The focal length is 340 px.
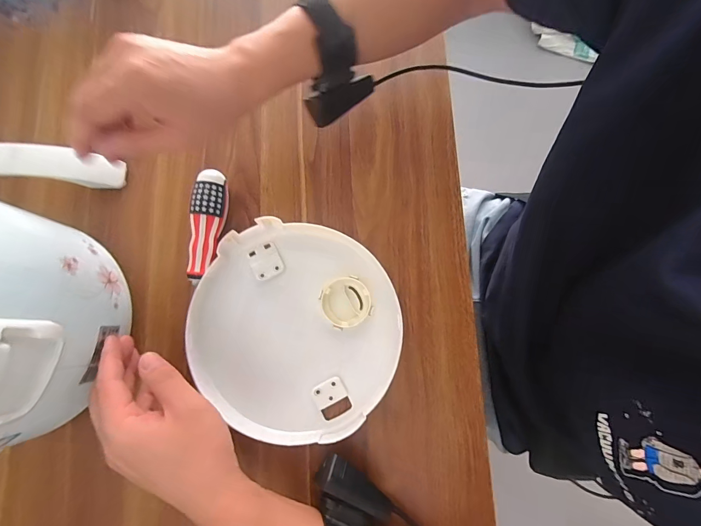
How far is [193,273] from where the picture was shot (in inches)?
13.58

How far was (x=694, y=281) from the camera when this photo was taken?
179mm

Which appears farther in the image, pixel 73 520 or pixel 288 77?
pixel 73 520

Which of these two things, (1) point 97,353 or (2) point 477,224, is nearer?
(1) point 97,353

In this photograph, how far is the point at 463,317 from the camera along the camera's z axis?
35.7 centimetres

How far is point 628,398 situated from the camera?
0.235 meters

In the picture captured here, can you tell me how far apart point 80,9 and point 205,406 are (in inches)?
20.69

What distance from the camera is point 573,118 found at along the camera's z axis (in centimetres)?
24.5

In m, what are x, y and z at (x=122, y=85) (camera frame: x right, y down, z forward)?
(-0.154, -0.120, 0.232)

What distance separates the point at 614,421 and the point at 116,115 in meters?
0.417

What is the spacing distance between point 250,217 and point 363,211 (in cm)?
12.7

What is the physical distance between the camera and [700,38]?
0.176 m

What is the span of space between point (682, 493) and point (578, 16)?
1.007ft

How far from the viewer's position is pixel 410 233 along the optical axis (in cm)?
37.6

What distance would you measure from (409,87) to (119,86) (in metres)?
0.300

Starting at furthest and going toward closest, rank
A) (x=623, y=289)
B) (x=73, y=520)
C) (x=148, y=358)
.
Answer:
(x=73, y=520), (x=148, y=358), (x=623, y=289)

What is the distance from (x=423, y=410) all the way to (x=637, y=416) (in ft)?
0.558

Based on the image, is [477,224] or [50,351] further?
[477,224]

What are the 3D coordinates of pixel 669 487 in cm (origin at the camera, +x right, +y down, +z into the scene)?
(18.5, 13.1, 19.9)

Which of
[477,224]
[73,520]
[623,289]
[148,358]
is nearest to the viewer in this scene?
[623,289]

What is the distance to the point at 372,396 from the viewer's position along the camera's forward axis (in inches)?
13.19

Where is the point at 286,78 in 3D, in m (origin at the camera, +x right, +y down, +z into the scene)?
(-0.056, -0.160, 0.298)

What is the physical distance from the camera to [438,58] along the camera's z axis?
0.421 m
